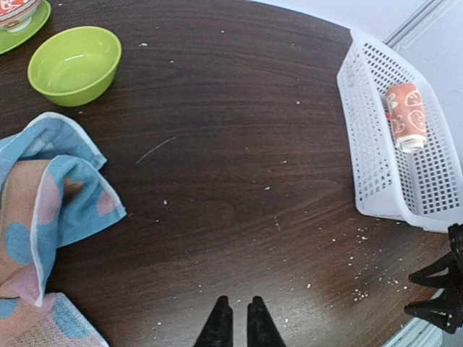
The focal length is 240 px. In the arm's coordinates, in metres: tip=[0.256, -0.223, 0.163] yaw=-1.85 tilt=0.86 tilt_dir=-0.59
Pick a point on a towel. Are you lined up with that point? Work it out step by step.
Towel: at (56, 200)
Going straight down, the gripper lands at: (188, 286)
Gap right in the image ≈ -0.127 m
Gap up in the image ≈ 0.058 m
Image right, in the arm's axes = (cos(yaw), sin(yaw)) = (cos(-1.85), sin(-1.85)) = (-0.276, -0.961)
Image up, in the arm's axes = (-sin(yaw), cos(yaw)) = (0.961, -0.276)
Move = gap right × image right + gap up × image up = -0.127 × (-0.276, -0.961) + 0.058 × (0.961, -0.276) = (0.091, 0.106) m
Target = tip + move = (0.256, -0.223) + (0.091, 0.106) = (0.347, -0.117) m
Distance to move = √(0.091² + 0.106²) = 0.140 m
Lined up (within 0.02 m)? 0.140 ≥ 0.02, so no
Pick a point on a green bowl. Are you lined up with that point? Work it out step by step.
Green bowl: at (71, 69)
Going straight down, the gripper lands at: (188, 286)
Gap right in the image ≈ -0.185 m
Gap up in the image ≈ 0.236 m
Image right, in the arm's axes = (cos(yaw), sin(yaw)) = (cos(-1.85), sin(-1.85)) = (-0.276, -0.961)
Image up, in the arm's axes = (-sin(yaw), cos(yaw)) = (0.961, -0.276)
Move = gap right × image right + gap up × image up = -0.185 × (-0.276, -0.961) + 0.236 × (0.961, -0.276) = (0.278, 0.113) m
Target = tip + move = (0.256, -0.223) + (0.278, 0.113) = (0.534, -0.110) m
Distance to move = √(0.278² + 0.113²) = 0.300 m
Lined up (within 0.02 m)? 0.300 ≥ 0.02, so no
